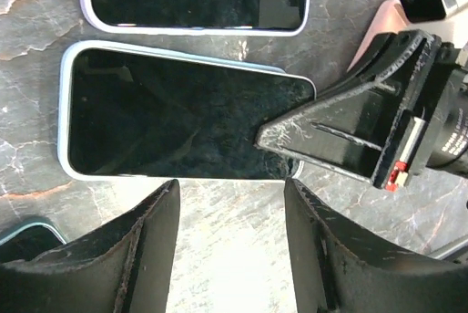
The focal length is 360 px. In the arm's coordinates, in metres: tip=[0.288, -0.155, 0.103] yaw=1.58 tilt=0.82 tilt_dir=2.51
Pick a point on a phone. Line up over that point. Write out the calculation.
Phone: pixel (177, 113)
Where the gripper would land: (162, 146)
Offset right in the image ~ 0.010 m
Offset up in the image ~ 0.019 m
Image right, in the arm's axes = (cos(yaw), sin(yaw)) = (cos(1.58), sin(1.58)) = (-0.009, 1.000)
Image up, in the arm's axes = (-sin(yaw), cos(yaw)) = (-1.000, -0.009)
Move = offset right * image right + offset up * image up = 0.010 * (-0.009, 1.000) + 0.019 * (-1.000, -0.009) = (-0.019, 0.010) m
Target = tip + move = (0.288, -0.155) + (-0.019, 0.010) = (0.269, -0.145) m
Distance to move = sqrt((-0.019)**2 + 0.010**2) = 0.021 m
Lined up already (within 0.02 m)? 0.021 >= 0.02, so no
